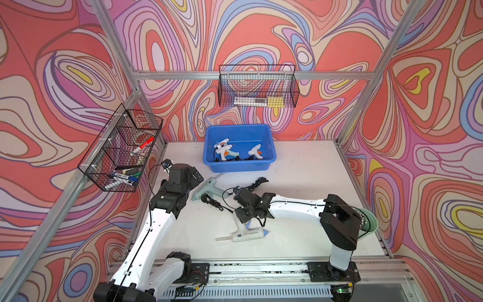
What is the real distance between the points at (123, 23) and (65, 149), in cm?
55.9
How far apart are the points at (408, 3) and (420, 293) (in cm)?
112.1
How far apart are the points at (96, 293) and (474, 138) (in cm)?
103.1
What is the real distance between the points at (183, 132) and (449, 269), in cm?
134.2
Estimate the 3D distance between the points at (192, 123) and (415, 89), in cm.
108.6
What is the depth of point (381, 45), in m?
0.83
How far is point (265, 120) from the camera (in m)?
1.15
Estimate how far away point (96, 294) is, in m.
0.37
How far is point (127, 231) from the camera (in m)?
0.88
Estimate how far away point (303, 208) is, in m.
0.53
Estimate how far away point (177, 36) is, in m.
0.80
